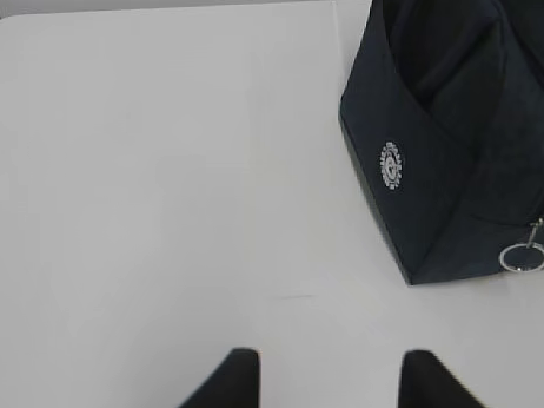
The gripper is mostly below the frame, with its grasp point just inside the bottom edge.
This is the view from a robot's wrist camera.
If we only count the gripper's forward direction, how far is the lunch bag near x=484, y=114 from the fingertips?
Approx. 0.199 m.
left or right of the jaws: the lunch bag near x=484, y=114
Right.
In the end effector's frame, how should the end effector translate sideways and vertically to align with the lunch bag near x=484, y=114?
Right: 0.081 m, then up: 0.021 m.
